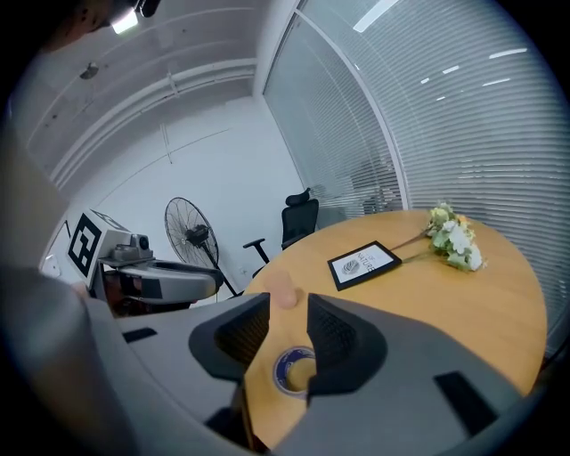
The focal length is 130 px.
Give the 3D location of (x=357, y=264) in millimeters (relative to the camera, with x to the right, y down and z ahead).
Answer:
(222, 115, 391)

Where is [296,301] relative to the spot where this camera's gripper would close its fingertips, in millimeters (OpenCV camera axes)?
(32, 160, 258)

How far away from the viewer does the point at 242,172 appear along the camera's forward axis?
1.483 metres

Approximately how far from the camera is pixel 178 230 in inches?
41.71

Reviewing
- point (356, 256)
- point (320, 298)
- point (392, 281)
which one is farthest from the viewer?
point (356, 256)

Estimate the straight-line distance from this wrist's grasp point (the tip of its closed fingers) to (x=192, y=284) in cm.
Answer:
8.3

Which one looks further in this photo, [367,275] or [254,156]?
[254,156]

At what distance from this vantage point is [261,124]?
1466mm

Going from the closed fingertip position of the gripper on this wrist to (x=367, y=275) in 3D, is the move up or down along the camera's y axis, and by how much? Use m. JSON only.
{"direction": "down", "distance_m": 0.077}

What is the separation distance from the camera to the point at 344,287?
0.340 meters

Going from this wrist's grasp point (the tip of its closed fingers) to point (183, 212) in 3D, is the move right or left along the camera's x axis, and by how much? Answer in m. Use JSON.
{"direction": "left", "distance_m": 0.988}

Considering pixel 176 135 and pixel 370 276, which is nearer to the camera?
pixel 370 276

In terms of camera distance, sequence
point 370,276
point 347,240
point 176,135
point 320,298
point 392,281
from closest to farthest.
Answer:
point 320,298, point 392,281, point 370,276, point 347,240, point 176,135

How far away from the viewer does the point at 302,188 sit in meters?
1.638

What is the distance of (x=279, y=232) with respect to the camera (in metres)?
1.680

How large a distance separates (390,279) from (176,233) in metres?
1.516

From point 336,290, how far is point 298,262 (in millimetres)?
257

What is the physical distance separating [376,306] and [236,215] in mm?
1546

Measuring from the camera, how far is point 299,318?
0.309 meters

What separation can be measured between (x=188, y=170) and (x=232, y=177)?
0.550m

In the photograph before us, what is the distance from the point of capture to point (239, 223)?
5.057ft

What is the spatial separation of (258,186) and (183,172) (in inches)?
37.26

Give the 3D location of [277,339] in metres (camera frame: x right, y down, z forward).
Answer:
(-0.024, 0.266, 0.268)

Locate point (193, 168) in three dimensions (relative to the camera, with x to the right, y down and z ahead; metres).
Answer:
(-1.110, -0.712, 1.324)

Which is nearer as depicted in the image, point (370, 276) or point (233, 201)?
point (370, 276)

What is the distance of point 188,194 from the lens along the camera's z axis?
4.390 ft

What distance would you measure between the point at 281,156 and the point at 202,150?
0.982 m
